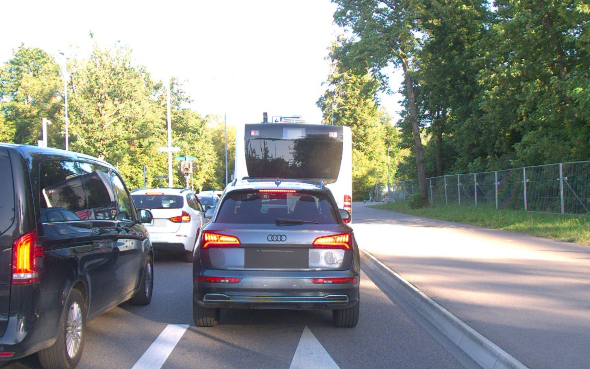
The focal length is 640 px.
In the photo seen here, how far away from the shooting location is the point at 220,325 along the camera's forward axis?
7024 mm

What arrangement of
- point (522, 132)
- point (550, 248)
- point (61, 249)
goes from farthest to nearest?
point (522, 132)
point (550, 248)
point (61, 249)

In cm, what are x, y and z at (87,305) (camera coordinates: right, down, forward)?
(-188, 105, 578)

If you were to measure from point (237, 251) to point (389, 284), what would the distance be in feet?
15.2

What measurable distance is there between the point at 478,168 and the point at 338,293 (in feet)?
104

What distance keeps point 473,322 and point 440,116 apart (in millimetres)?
48541

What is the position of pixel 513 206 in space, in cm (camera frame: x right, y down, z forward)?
(970, 93, 2811)

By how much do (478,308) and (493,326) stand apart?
0.79 m

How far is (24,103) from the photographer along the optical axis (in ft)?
261

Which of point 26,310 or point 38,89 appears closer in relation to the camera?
point 26,310

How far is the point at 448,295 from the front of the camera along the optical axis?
322 inches

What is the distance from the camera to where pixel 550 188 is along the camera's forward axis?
2732 cm

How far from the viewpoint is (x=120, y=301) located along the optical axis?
7.09m

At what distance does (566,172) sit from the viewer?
976 inches

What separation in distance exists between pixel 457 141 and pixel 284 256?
3829 cm

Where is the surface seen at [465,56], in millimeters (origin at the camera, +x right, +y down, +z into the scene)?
(10405, -7428, 38845)

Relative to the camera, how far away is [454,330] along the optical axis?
686 centimetres

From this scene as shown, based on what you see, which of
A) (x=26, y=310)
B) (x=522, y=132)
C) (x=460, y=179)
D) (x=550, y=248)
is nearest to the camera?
(x=26, y=310)

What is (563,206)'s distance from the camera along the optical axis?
23.4 m

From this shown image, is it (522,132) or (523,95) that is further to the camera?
(522,132)

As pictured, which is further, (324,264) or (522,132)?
(522,132)

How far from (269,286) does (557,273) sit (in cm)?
561

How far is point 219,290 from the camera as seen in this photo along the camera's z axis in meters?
6.43
